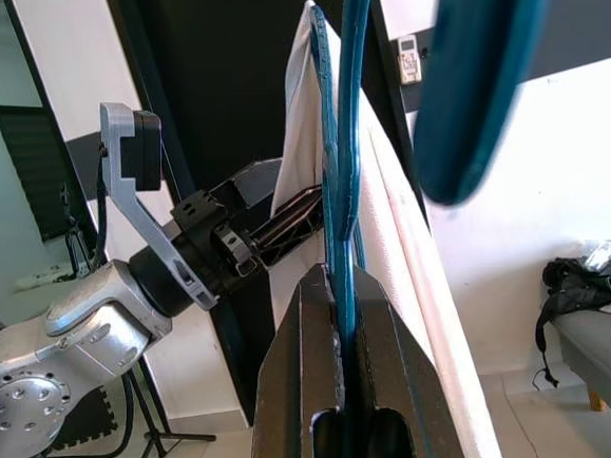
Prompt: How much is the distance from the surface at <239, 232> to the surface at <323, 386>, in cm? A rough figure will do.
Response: 17 centimeters

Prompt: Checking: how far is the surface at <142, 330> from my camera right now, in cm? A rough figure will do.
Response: 25 centimeters

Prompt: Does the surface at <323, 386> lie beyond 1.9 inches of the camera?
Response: yes

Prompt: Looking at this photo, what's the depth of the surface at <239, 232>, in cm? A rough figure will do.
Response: 23 centimeters

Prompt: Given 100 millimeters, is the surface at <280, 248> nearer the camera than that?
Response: no

